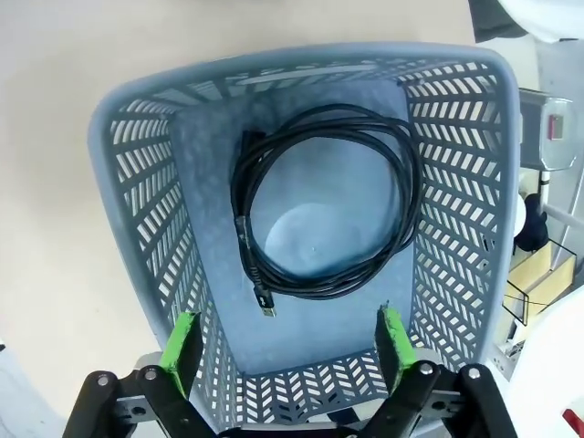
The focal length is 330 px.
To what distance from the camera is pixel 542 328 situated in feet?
1.424

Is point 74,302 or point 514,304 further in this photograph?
point 514,304

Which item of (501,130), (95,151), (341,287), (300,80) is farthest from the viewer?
(341,287)

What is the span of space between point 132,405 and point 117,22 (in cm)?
26.5

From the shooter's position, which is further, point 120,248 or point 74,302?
point 74,302

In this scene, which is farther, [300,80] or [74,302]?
[74,302]

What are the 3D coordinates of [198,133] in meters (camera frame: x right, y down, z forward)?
(-0.073, -0.073, 0.245)

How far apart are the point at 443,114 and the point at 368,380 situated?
259 millimetres

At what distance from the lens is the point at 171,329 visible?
0.560 ft

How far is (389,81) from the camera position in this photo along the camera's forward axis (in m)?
0.252

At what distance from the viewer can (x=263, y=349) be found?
1.078 feet

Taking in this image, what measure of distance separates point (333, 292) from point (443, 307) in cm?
10.2

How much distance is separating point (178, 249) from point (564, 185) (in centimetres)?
205.5

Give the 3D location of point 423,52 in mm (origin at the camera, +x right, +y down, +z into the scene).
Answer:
(63, -83, 134)

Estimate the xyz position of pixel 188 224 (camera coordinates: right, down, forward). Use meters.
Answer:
(-0.084, -0.001, 0.261)

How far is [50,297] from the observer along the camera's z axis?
27.3cm

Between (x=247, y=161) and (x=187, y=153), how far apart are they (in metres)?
0.050

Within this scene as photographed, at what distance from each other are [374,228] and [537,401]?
686 mm

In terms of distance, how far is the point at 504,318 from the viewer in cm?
161.1

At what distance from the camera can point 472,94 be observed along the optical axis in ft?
0.583

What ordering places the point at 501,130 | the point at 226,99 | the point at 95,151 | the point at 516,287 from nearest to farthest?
the point at 95,151
the point at 501,130
the point at 226,99
the point at 516,287

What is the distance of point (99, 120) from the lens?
0.120 meters

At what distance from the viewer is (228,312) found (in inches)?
12.06
